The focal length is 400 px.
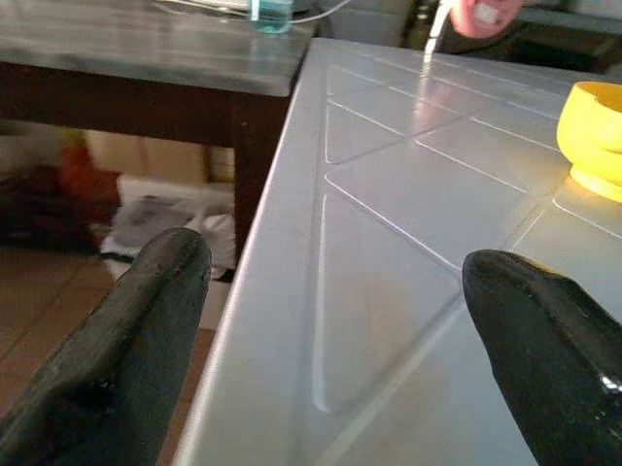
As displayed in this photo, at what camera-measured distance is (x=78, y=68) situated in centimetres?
40.7

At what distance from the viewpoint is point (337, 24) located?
36.20 inches

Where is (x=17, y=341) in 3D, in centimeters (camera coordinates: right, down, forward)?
(-67.3, 24.6, 89.6)

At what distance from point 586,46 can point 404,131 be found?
73.2 centimetres

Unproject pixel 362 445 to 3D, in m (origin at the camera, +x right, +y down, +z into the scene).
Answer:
(0.013, 0.056, 0.104)

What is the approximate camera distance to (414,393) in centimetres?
11.9

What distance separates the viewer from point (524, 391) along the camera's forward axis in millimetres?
76

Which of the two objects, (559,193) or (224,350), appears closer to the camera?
(224,350)

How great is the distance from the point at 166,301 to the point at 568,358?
7.0 centimetres

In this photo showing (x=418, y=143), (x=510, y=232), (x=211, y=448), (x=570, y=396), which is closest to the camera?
(x=570, y=396)

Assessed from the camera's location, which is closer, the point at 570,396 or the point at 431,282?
the point at 570,396

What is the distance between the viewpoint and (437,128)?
13.06 inches

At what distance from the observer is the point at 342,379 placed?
0.395 feet

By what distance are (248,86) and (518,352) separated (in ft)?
1.28

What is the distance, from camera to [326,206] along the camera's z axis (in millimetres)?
204

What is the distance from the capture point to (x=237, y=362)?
12.2 centimetres

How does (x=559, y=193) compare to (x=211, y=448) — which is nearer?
(x=211, y=448)

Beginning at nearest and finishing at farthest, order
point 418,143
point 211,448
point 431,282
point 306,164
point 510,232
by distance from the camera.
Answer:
point 211,448 → point 431,282 → point 510,232 → point 306,164 → point 418,143

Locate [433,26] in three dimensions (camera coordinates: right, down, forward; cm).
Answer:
(20.7, -35.7, 67.8)

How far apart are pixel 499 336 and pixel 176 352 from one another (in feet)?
0.22

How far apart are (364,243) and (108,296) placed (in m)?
0.13

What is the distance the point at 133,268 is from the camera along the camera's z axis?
7.8cm

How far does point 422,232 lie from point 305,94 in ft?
0.73
